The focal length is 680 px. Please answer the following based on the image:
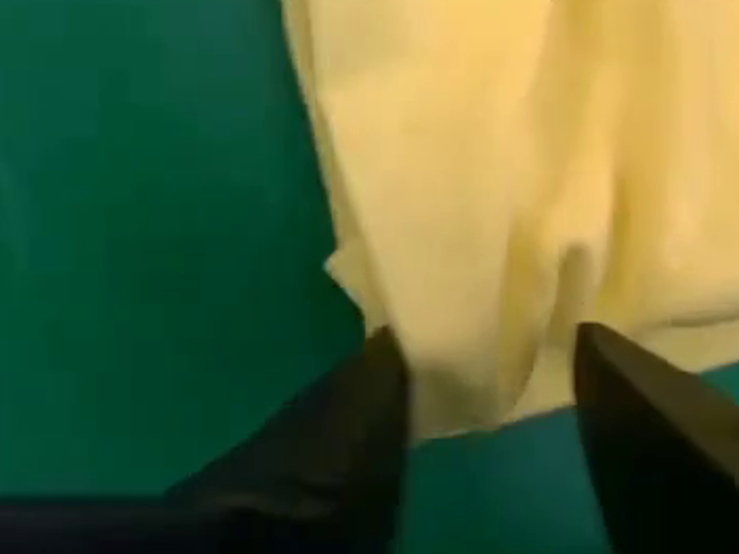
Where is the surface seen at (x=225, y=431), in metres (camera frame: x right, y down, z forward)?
(-0.026, 0.029, 0.131)

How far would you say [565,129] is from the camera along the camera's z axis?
12.2 cm

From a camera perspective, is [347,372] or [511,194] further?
[511,194]

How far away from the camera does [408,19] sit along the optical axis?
11.6 cm

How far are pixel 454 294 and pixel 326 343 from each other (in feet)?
0.10

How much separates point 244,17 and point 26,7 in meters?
0.04

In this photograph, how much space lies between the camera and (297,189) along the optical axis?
0.414 feet

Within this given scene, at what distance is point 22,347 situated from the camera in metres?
0.12

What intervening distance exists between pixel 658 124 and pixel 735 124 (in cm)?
2.0

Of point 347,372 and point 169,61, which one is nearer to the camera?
point 347,372

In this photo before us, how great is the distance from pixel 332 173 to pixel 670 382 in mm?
66

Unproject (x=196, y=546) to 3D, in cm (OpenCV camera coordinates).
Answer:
(-0.9, 1.4, 3.6)

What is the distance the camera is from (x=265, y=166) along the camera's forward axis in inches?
4.91

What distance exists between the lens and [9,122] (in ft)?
0.39

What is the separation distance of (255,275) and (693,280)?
0.269 feet

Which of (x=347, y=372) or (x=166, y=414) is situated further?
(x=166, y=414)

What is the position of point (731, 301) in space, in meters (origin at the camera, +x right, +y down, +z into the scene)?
(0.071, 0.005, 0.127)

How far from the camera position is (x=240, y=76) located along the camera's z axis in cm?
12.2

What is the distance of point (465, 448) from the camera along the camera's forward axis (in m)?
0.14

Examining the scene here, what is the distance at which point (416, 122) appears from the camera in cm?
11.6
